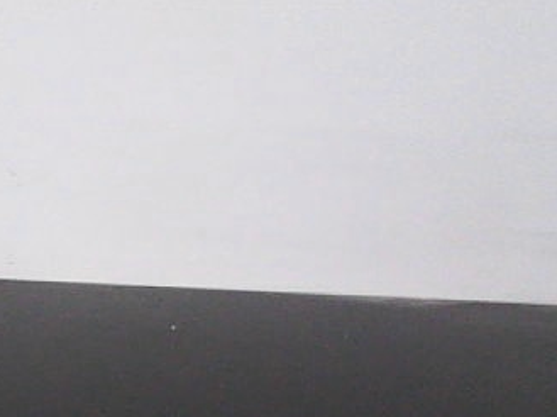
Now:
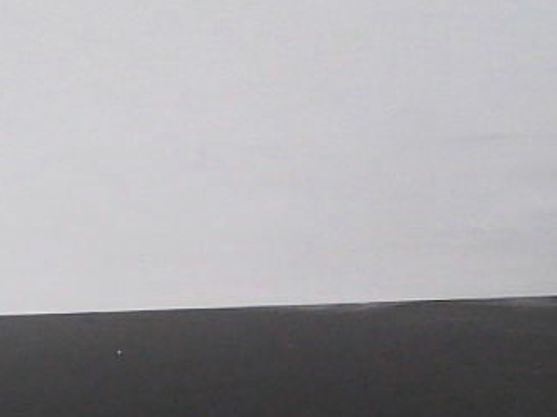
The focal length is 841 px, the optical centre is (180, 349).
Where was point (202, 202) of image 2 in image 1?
[269, 183]
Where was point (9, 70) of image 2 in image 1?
[87, 35]
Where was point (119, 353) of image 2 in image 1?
[173, 329]
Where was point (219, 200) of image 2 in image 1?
[286, 183]
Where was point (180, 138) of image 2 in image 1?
[253, 116]
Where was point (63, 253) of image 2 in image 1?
[125, 224]
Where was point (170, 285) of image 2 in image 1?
[228, 265]
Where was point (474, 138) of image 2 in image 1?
out of view
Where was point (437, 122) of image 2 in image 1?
[520, 119]
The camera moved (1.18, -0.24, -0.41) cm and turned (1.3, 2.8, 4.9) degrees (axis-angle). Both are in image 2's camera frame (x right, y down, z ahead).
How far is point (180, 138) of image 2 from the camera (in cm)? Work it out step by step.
In image 1: (253, 116)
Lens distortion: small
Corrected for the turn = (253, 116) rotated by (-1.3, -2.8, -4.9) degrees = (192, 133)
Disparity in x = 192 − 180 = 12 px
Pixels from centre = 192 − 180 = 12 px
Depth = (focal length × move right − pixels from centre × move ahead) / disparity = (841 × 1.18 − 12 × (-0.41)) / 12 = (992.38 − (-4.92)) / 12 = 997.3 / 12 = 83.1 cm
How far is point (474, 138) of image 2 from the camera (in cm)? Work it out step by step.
In image 1: out of view, so can't triangulate
Depth ≈ 84.7 cm
